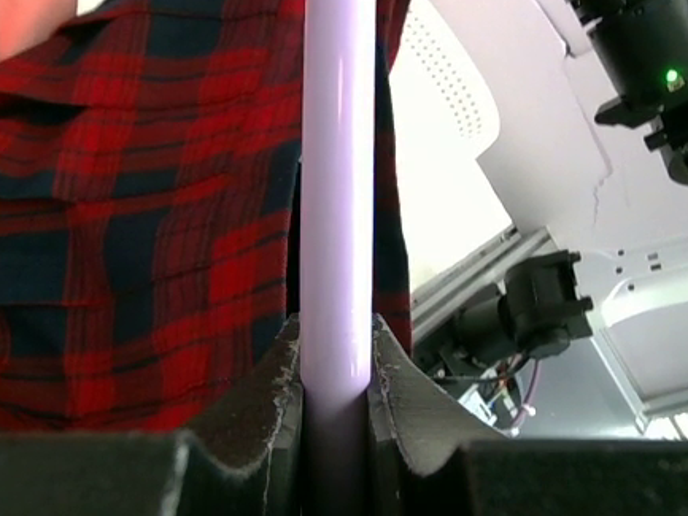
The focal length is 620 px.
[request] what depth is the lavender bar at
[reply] Roughly 101 millimetres
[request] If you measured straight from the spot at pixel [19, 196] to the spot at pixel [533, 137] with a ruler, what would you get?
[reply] Roughly 721 millimetres
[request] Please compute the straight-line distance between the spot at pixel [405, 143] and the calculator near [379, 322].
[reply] Not visible
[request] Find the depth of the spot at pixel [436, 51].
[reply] Roughly 783 millimetres
